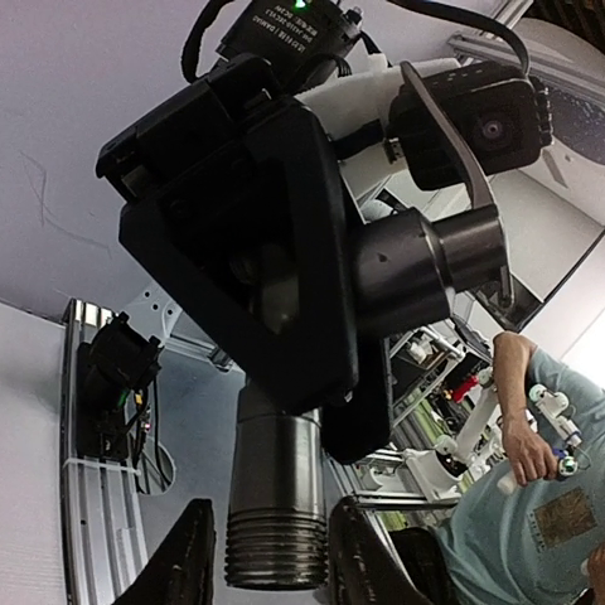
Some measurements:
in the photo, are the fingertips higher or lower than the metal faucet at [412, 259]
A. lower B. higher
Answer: A
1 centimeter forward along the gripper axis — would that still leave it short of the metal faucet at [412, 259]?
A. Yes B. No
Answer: A
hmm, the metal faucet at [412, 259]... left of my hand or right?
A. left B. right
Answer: B
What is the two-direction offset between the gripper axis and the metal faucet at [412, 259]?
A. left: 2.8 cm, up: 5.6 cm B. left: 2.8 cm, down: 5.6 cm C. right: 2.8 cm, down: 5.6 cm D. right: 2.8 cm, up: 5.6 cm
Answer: D
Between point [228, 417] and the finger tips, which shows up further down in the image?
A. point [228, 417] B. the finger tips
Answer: B
